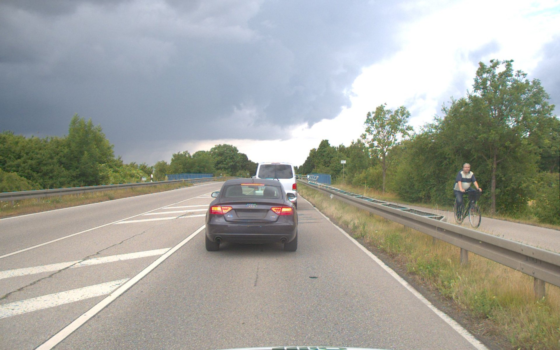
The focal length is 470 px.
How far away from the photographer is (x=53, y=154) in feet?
101

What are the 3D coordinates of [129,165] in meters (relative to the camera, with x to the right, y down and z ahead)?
(-15.15, -0.64, 46.10)

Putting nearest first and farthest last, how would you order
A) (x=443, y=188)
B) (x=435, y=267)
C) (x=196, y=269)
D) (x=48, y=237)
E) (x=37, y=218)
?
(x=435, y=267)
(x=196, y=269)
(x=48, y=237)
(x=37, y=218)
(x=443, y=188)

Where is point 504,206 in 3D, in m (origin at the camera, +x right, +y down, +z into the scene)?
(9.27, 1.37, 19.87)

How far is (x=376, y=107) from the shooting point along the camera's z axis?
35473 mm

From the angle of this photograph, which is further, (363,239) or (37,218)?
(37,218)

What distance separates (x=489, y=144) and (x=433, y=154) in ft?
12.1

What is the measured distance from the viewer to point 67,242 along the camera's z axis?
10.3 meters

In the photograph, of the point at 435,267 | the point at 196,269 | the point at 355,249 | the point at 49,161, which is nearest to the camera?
the point at 435,267

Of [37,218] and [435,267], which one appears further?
[37,218]

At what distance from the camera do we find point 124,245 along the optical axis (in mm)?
9905

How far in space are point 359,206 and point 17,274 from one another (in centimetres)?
1034

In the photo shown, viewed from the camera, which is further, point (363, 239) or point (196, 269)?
point (363, 239)

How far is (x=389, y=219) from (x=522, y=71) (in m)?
11.2

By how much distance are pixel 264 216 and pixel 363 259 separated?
6.37ft

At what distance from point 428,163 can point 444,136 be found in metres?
2.34

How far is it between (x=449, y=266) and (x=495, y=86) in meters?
13.5

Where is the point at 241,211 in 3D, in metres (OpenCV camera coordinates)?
(-0.78, 0.68, 8.52)

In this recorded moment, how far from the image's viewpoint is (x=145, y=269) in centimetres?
749

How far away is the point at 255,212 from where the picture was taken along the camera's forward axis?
27.9ft

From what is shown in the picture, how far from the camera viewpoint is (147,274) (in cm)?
710

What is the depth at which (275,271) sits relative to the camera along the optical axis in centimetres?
750

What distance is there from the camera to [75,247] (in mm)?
9505
